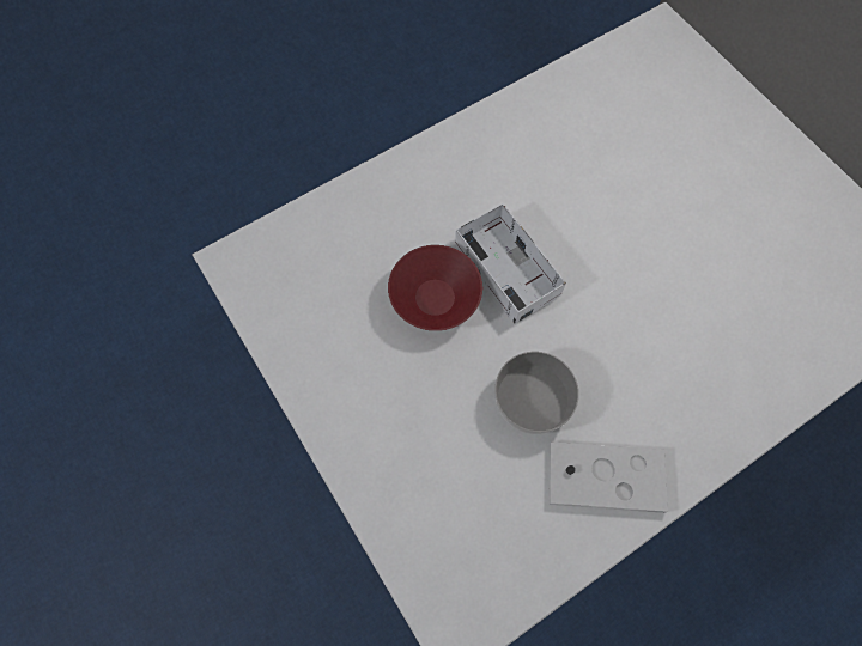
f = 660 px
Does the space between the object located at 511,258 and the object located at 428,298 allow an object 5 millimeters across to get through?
Yep
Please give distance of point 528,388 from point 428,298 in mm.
217
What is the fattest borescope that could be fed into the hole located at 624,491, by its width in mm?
26
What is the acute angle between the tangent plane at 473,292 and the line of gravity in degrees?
44
